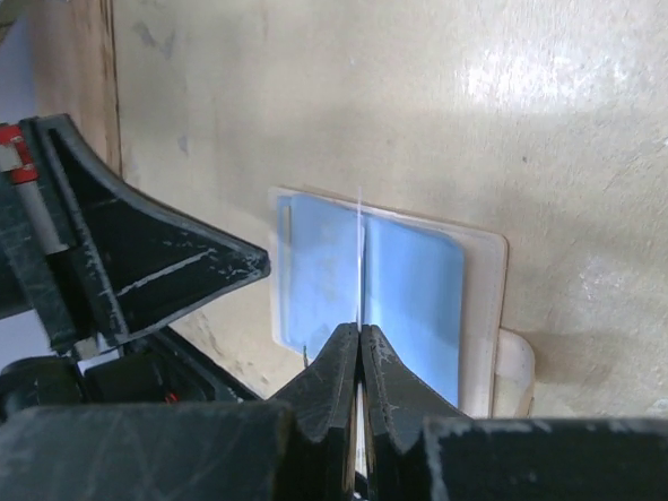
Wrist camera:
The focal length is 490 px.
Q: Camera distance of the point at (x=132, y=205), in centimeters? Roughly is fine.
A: 22 cm
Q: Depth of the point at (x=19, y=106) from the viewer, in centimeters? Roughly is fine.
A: 61 cm
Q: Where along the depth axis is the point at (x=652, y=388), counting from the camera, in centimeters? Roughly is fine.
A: 16 cm
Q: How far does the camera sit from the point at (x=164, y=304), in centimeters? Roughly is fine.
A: 24 cm
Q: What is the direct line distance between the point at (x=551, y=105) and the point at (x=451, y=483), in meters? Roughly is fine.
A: 0.17 m
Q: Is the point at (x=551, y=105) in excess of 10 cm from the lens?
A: Yep
